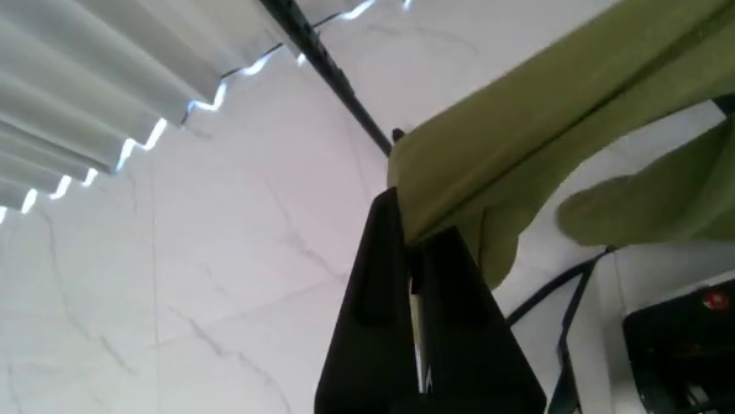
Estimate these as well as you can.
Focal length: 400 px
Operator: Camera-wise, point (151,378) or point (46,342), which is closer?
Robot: Weighing point (151,378) against point (46,342) for camera distance, the nearer is point (151,378).
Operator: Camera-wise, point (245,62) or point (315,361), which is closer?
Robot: Weighing point (245,62) against point (315,361) for camera distance, the nearer is point (315,361).
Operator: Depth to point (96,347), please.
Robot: In this image, the depth of point (96,347) is roughly 1.36 metres.
